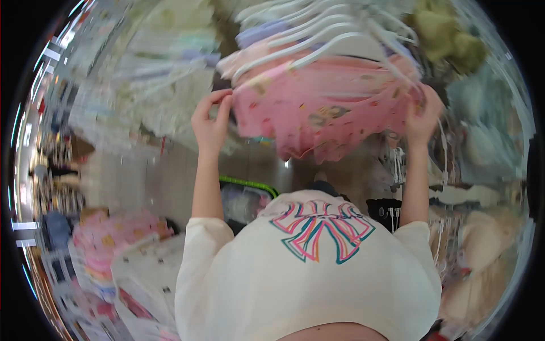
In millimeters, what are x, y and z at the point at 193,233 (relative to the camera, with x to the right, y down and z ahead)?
(-157, 110, 301)

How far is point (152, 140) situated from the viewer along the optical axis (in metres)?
0.770

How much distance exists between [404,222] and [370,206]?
64.4 centimetres

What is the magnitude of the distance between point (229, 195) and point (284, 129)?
0.880 metres

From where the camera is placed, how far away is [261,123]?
43.3 centimetres

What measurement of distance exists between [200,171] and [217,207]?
0.084 m

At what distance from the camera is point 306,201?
34.6 centimetres

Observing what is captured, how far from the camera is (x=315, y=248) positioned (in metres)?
0.210

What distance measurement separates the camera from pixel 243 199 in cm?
115.2

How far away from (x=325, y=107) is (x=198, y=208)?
1.091ft

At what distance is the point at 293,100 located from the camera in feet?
1.047

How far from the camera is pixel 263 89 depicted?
27.9 centimetres

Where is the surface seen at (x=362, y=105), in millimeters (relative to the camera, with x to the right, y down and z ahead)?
(189, -155, 318)

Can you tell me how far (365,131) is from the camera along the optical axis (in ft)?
1.388

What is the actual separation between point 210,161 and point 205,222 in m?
0.118

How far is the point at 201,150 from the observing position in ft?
0.979

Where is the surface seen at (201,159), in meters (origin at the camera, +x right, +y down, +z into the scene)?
(-0.136, -0.033, 0.304)
